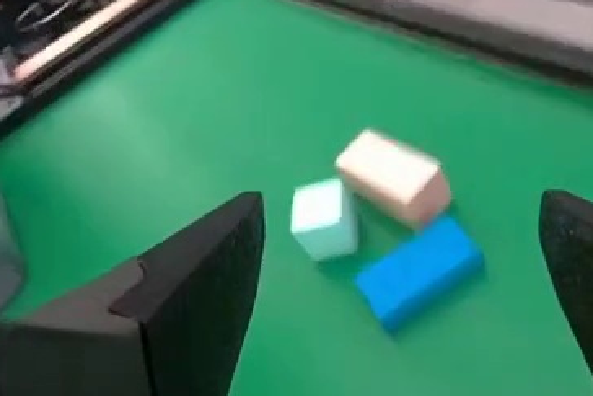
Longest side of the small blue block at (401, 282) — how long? 5.9 cm
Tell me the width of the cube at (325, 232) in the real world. 3.5 cm
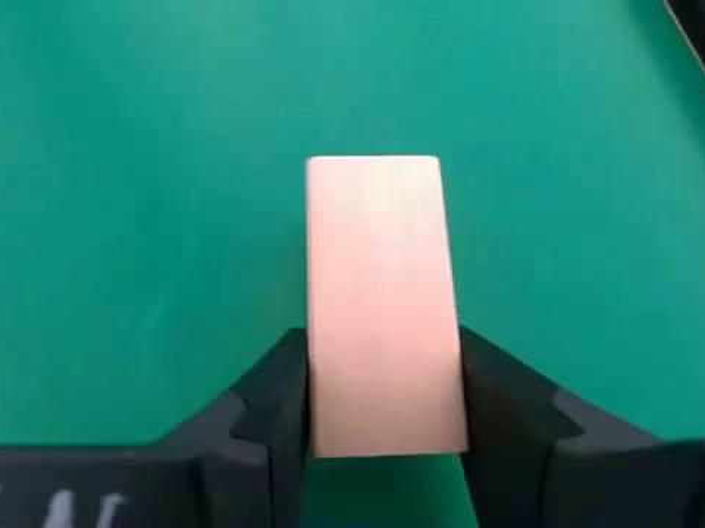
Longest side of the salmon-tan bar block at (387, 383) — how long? 6.1 cm
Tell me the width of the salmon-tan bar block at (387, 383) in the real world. 2.8 cm
